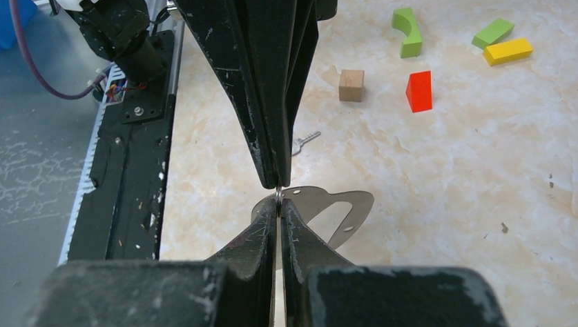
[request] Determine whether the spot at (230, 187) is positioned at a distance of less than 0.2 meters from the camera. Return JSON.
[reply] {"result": false}
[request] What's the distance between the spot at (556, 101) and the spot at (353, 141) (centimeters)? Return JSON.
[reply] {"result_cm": 24.6}
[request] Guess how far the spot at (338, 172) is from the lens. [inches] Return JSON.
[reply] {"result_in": 14.4}
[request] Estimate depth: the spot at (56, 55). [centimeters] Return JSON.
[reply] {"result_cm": 57.5}
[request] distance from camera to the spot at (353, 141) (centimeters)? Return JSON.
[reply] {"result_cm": 38.1}
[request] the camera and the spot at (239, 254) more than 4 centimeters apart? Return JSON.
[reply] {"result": true}
